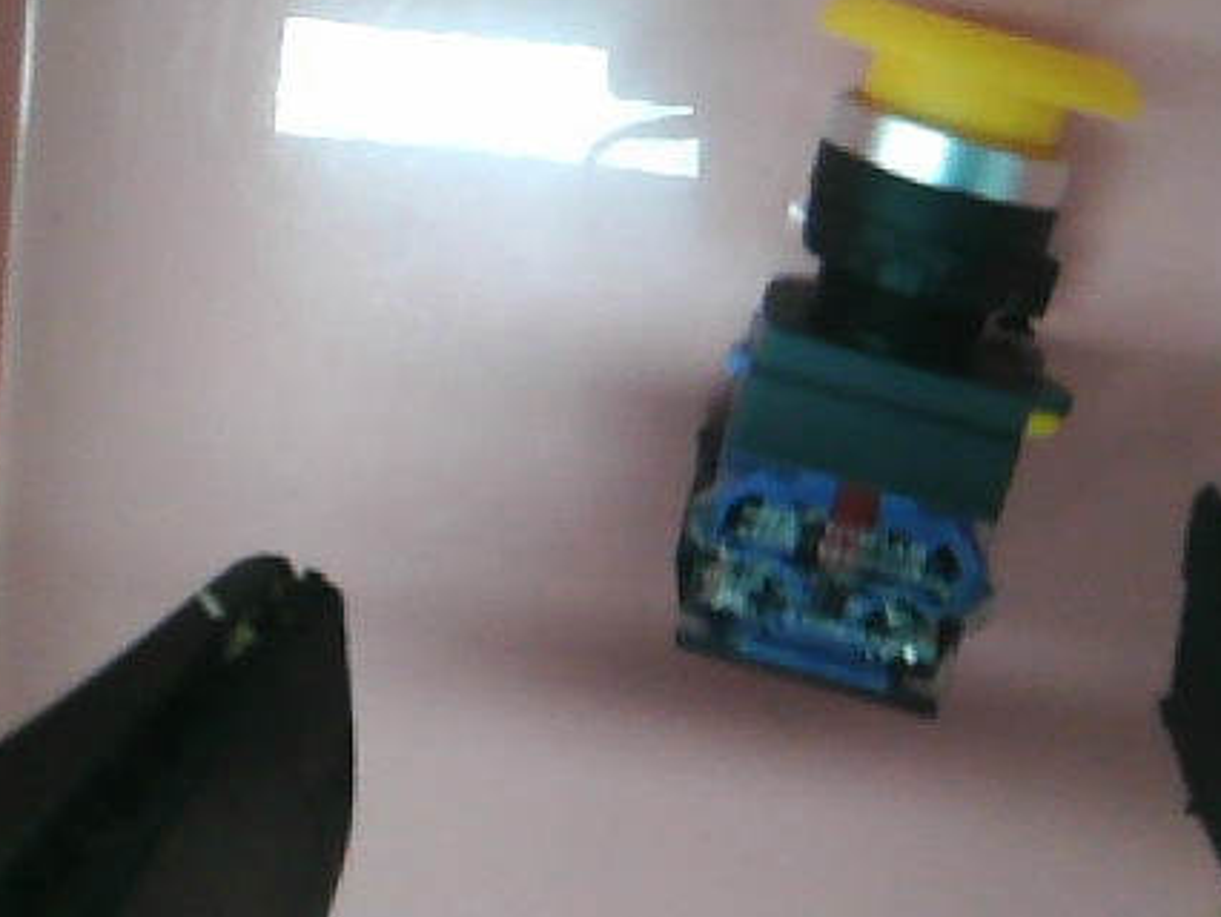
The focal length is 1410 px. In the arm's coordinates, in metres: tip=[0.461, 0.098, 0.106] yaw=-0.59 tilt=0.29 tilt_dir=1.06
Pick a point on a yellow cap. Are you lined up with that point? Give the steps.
Yellow cap: pixel (973, 81)
Going straight down, the gripper lands at: (765, 516)
Gap right in the image ~ 0.024 m
Gap up in the image ~ 0.049 m
Image right, in the arm's axes = (cos(yaw), sin(yaw)) = (cos(-0.59), sin(-0.59)) = (0.831, -0.556)
Image up, in the arm's axes = (-sin(yaw), cos(yaw)) = (0.556, 0.831)
Move = gap right * image right + gap up * image up = 0.024 * (0.831, -0.556) + 0.049 * (0.556, 0.831) = (0.047, 0.027) m
Target = tip + move = (0.461, 0.098) + (0.047, 0.027) = (0.508, 0.125) m
Distance to move = sqrt(0.047**2 + 0.027**2) = 0.054 m
Lined up (within 0.02 m)? 0.054 >= 0.02, so no
